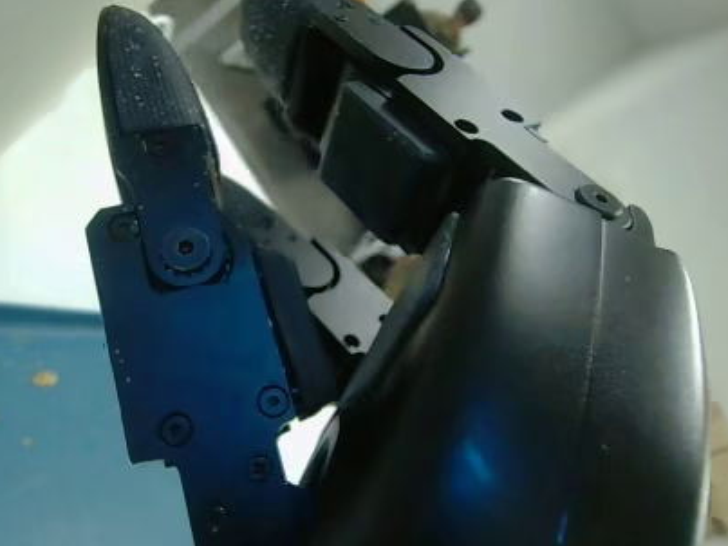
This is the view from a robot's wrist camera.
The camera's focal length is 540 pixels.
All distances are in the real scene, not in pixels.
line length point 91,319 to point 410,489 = 27.0 cm
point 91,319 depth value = 27.8 cm
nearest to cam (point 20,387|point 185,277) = point 185,277
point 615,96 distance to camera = 277.8 cm
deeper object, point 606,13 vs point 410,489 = point 606,13
